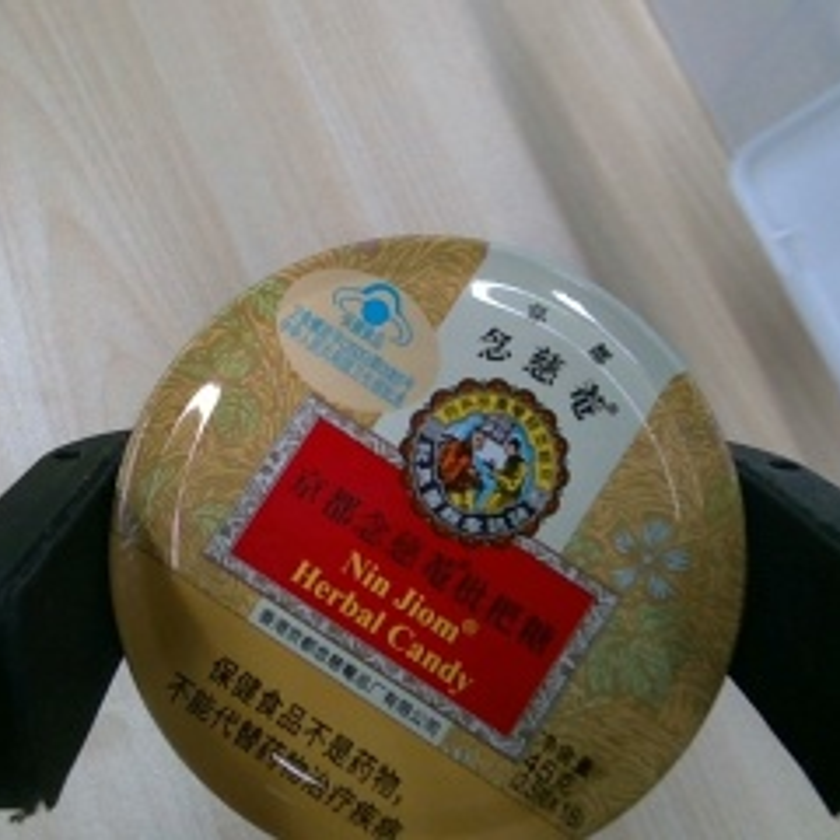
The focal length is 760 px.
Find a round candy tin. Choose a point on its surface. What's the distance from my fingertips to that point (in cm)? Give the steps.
Where the fingertips would meet: at (394, 478), depth ≈ 11.2 cm
Round candy tin: at (425, 568), depth ≈ 7.9 cm
Forward = object depth - fingertip depth = 7.9 - 11.2 = -3.3 cm
Right of the fingertips ≈ 0.1 cm
Down from the fingertips ≈ 0.7 cm
Straight-line distance = sqrt(forward^2 + right^2 + down^2) = sqrt((-3.3)^2 + 0.1^2 + 0.7^2) = 3.4 cm
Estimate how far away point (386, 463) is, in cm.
7.9
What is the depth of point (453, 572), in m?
0.079
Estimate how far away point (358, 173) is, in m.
0.187
